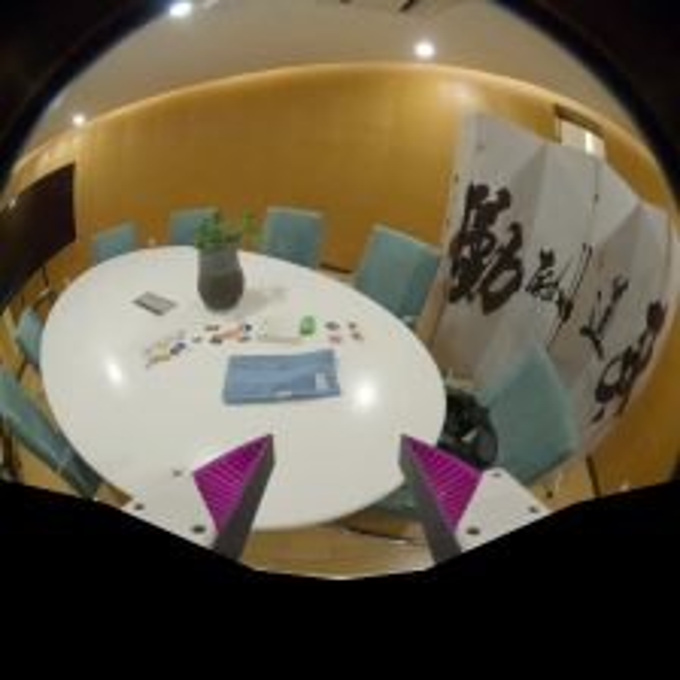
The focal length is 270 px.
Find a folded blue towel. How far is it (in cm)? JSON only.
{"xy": [280, 374], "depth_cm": 77.0}
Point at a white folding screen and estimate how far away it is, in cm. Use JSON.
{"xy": [547, 274], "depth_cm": 107.0}
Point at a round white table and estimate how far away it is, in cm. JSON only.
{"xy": [183, 411], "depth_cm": 63.0}
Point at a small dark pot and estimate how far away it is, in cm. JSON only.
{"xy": [220, 286], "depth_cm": 94.7}
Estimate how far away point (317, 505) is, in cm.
49.3
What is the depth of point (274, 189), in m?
2.769
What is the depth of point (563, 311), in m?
0.976
